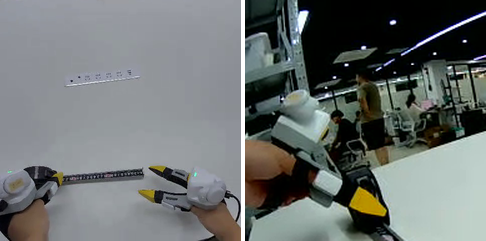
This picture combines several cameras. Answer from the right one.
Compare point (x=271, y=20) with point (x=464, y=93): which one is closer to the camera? point (x=271, y=20)
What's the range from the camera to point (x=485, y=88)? 5.36 m
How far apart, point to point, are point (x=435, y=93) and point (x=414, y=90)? 0.50 m
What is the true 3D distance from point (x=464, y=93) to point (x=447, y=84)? 0.42 m
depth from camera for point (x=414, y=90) 6.12 m
